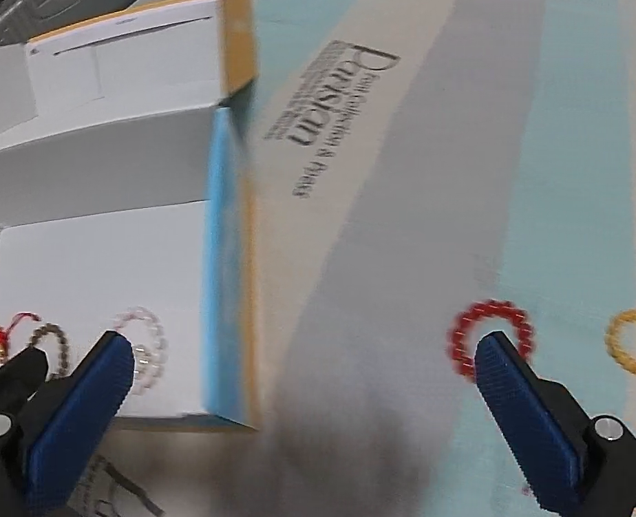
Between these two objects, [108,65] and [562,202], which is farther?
[108,65]

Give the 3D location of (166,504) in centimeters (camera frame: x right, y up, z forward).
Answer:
(-12.0, -20.3, 28.7)

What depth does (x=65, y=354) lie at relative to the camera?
1.130 ft

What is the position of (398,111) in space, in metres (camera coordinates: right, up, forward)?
(0.092, 0.166, 0.455)

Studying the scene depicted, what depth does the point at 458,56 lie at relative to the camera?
499 mm

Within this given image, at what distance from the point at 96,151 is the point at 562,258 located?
440 mm

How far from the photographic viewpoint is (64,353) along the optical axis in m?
0.345

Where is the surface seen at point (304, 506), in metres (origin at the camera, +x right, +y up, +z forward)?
(-0.009, -0.189, 0.283)

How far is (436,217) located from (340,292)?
11.5 centimetres

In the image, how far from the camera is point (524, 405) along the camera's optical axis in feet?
0.284

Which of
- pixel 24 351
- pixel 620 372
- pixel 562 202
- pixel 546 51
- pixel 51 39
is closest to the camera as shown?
pixel 24 351

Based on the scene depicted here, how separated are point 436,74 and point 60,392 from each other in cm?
52.2

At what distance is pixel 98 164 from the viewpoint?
0.351 meters

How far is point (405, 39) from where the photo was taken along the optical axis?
523 millimetres

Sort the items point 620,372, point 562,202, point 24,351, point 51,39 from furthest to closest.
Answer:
point 51,39 > point 562,202 > point 620,372 > point 24,351

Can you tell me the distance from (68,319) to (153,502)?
0.628 ft

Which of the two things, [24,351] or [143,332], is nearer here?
[24,351]

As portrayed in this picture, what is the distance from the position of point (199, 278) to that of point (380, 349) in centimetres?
17.1

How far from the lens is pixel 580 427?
71 millimetres

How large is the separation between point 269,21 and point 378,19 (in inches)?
6.54

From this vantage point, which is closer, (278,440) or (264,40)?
(278,440)

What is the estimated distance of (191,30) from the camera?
0.471m

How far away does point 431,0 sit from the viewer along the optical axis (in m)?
0.572
